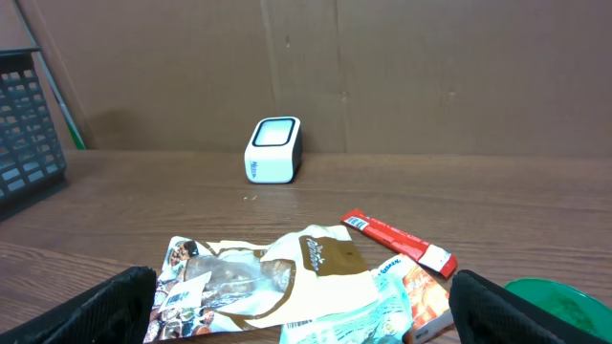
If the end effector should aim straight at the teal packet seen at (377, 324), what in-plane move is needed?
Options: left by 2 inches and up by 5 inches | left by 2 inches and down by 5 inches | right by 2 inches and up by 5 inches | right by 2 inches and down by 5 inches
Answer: right by 2 inches and down by 5 inches
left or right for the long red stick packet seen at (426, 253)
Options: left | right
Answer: right
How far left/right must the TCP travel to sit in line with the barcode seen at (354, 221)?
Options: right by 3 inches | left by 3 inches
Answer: right by 3 inches
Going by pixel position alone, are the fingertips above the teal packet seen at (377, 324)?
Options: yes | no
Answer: yes
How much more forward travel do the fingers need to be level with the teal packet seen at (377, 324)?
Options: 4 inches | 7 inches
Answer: 4 inches
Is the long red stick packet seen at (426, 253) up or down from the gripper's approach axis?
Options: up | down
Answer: down
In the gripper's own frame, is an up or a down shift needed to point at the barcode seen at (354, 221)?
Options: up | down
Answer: down
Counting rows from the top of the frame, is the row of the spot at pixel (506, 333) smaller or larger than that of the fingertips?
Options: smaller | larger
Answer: larger
